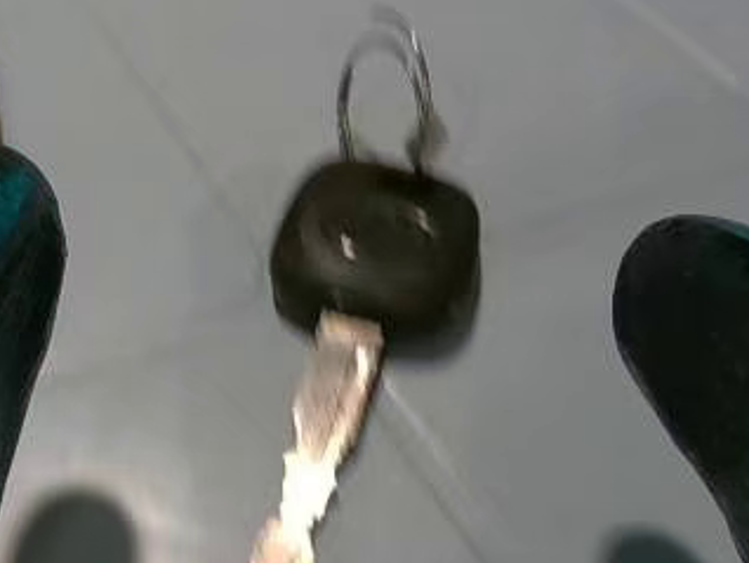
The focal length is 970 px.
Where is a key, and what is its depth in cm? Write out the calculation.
Location: (380, 241)
Endpoints: (286, 319), (462, 331)
Size in the image = sqrt((462 - 286)^2 + (331 - 319)^2) = 176 px
True size ≈ 3.1 cm
Distance from the camera = focal length * true size / size in the image = 970 * 3.1 / 176 = 17.1 cm
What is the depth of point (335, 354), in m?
0.160
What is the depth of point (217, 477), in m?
0.148
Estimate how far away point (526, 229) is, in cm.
18.6
